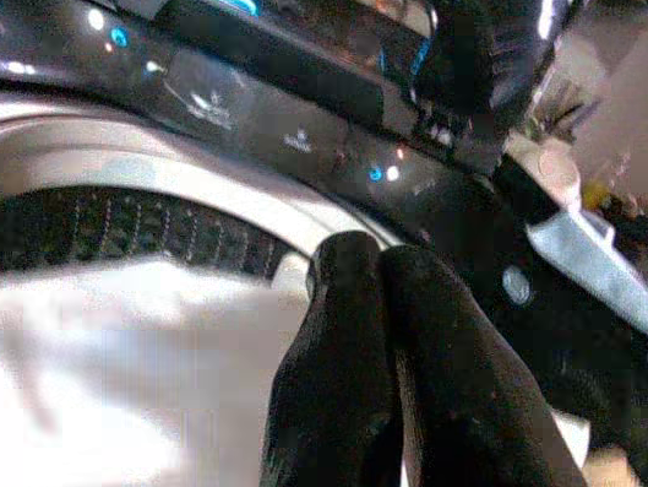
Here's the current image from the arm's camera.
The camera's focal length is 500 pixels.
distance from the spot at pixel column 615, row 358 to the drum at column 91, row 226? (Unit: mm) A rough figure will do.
483 millimetres
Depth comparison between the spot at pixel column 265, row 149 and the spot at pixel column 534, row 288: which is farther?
the spot at pixel column 265, row 149
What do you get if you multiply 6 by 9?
Six times nine is 54.
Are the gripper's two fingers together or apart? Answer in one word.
Together
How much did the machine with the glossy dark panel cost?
Can't tell from the photo.
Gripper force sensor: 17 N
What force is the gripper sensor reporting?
17 N
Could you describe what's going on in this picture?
Two black gripper fingers reach toward a pale, curved rim with a dark, ribbed interior, which looks like the opening of a machine. A bright white surface fills the lower left, and a glossy dark panel with small glowing lights runs across the top. The view is tilted and rather blurry.
